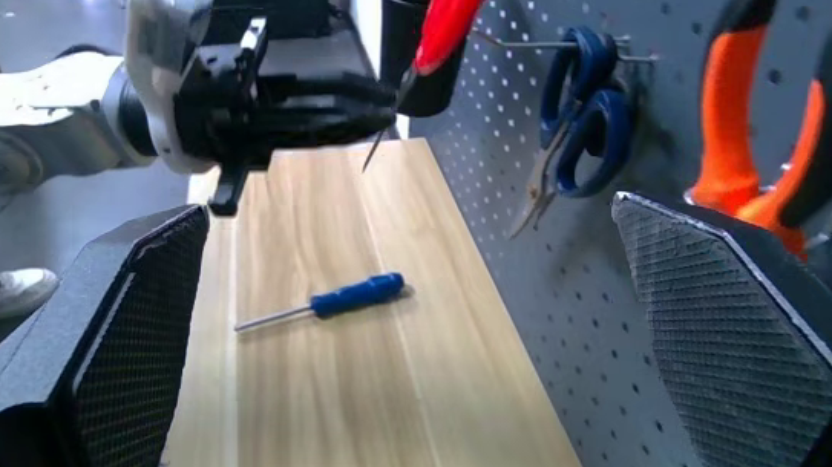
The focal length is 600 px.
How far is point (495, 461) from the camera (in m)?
0.399
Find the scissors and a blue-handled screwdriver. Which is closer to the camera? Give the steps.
Scissors: at (592, 120), depth ≈ 29.9 cm
Blue-handled screwdriver: at (382, 288), depth ≈ 51.8 cm
Comparison: 29.9 < 51.8
Answer: scissors
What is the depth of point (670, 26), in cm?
26.6
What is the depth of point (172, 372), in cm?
8.6
